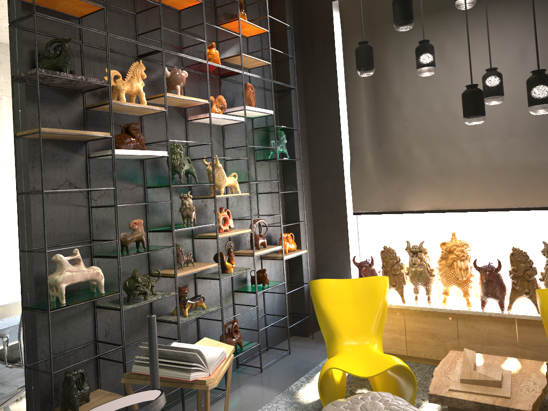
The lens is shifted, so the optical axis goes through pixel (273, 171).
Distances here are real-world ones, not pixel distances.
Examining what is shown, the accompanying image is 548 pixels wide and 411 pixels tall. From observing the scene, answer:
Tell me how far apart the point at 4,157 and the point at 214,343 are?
1.82 m

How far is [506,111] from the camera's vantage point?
14.4 ft

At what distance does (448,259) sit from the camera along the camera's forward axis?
4.00 m

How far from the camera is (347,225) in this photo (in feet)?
17.2

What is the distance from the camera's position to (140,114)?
11.8 feet

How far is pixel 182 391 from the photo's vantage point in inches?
135

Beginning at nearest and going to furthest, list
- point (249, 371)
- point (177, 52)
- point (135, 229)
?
point (135, 229) → point (177, 52) → point (249, 371)

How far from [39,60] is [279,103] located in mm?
2858

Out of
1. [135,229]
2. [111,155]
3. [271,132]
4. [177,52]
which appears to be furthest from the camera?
[271,132]

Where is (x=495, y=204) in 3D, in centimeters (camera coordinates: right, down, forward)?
(207, 31, 443)

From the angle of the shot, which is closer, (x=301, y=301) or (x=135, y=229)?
(x=135, y=229)

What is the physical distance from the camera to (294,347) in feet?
16.0

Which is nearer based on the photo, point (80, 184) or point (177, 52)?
point (80, 184)

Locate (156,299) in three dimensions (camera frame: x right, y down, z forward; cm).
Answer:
(-82, 89, 329)

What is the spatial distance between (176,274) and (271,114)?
199 cm

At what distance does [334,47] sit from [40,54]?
10.6 ft

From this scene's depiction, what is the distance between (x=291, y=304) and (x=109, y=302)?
2.49 meters

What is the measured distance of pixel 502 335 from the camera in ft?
12.6

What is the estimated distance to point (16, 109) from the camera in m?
2.90

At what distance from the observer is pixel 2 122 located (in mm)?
2825

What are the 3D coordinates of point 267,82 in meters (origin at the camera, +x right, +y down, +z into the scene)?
(-0.07, -0.97, 5.21)

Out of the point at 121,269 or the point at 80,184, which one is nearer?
the point at 80,184

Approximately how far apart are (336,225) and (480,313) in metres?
1.82
